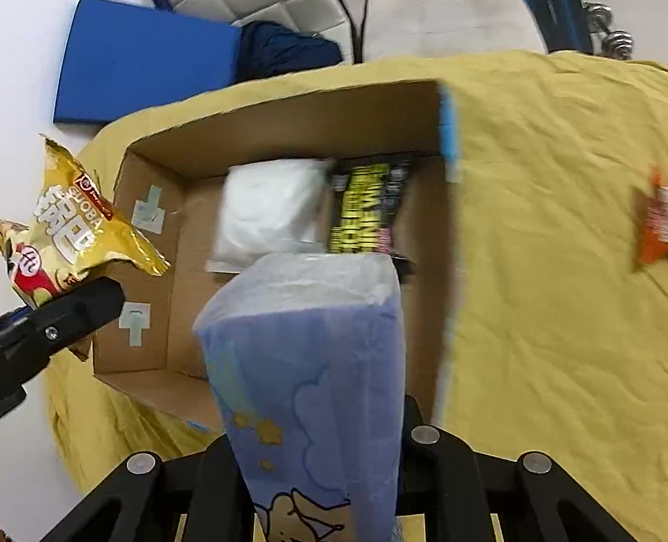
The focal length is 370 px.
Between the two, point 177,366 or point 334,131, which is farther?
point 177,366

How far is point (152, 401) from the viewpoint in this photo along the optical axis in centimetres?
26.8

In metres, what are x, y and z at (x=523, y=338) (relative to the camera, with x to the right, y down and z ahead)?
(0.147, 0.053, 0.253)

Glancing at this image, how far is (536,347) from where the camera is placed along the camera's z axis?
248 millimetres

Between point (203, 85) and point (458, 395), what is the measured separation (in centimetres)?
76.3

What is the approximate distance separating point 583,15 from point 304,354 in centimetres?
137.5

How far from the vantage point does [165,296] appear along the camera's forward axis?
38.6cm

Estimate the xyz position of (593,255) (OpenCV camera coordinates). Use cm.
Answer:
(20.7, -1.2, 23.8)

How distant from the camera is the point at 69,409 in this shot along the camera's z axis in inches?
17.81

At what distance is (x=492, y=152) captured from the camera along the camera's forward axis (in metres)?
0.28

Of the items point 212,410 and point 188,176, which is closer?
point 212,410

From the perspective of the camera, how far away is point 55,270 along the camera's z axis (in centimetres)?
14.2

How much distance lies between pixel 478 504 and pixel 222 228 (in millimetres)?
298

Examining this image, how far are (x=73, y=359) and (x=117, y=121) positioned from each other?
15.99 inches

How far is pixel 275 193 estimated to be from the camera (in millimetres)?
298

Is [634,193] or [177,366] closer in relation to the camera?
[634,193]

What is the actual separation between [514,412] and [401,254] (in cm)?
16.0

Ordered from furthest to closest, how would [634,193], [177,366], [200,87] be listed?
[200,87] > [177,366] > [634,193]

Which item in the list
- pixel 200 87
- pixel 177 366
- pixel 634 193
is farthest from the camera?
pixel 200 87

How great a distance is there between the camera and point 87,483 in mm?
410

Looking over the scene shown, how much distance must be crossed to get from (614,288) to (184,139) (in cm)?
39.9

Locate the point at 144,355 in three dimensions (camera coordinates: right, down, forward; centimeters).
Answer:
(-21.0, 9.4, 36.0)

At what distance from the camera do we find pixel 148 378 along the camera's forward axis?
1.100 feet
